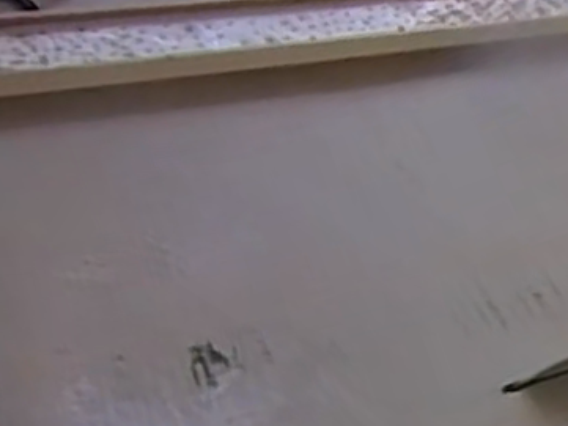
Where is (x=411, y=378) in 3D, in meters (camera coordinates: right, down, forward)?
(0.116, 0.150, 0.933)

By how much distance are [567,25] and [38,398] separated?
86.8 centimetres

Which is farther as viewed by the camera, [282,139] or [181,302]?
[282,139]

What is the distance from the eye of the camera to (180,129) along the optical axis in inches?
44.06

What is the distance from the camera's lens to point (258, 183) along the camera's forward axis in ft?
3.572

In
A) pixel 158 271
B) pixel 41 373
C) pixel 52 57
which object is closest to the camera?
pixel 41 373

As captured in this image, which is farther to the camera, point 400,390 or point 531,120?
point 531,120

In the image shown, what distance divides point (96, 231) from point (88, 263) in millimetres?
37

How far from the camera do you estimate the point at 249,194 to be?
1072 millimetres

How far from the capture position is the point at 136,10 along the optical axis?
120.0 centimetres

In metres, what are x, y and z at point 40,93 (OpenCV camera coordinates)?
(-0.262, -0.129, 1.107)

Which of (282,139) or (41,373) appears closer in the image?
(41,373)

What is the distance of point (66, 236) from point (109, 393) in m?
0.164

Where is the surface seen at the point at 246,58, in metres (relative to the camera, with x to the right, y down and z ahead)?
(-0.044, -0.182, 1.192)

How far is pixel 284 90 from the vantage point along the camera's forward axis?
1202 millimetres

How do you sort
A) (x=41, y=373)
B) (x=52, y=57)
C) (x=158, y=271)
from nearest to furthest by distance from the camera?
1. (x=41, y=373)
2. (x=158, y=271)
3. (x=52, y=57)

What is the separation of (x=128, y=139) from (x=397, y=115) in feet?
1.077

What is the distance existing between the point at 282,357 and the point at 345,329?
6.9cm

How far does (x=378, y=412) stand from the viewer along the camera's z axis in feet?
2.971

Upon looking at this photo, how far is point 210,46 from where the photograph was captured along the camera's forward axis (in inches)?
47.79

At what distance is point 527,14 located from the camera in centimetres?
134.3

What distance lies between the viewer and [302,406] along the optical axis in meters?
0.903

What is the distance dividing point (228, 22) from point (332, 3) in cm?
13.4
